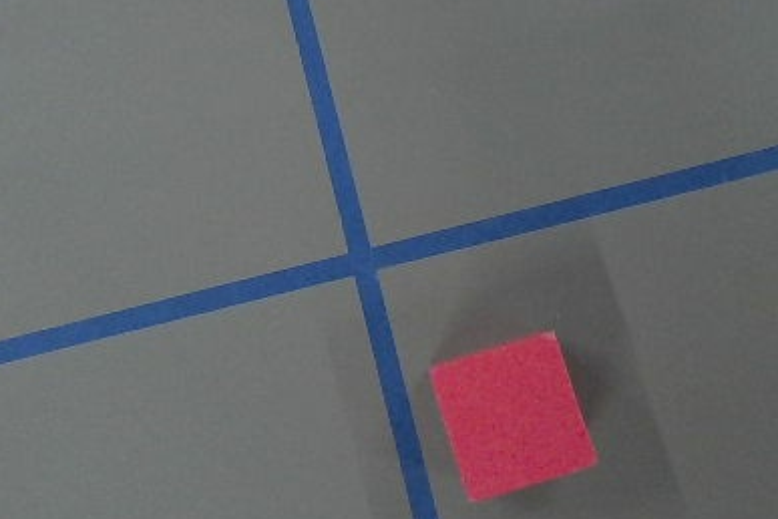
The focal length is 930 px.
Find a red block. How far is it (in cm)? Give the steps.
Pixel: (513, 415)
Opposite edges: (491, 348), (535, 486)
Size in the image = √((535 - 491)² + (486 - 348)²) = 145 px
Real size ≈ 5.1 cm
Distance from the camera = focal length · real size / size in the image = 930 · 5.1 / 145 = 32.7 cm
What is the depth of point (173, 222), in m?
0.42
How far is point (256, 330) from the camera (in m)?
0.41
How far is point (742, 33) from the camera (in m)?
0.41
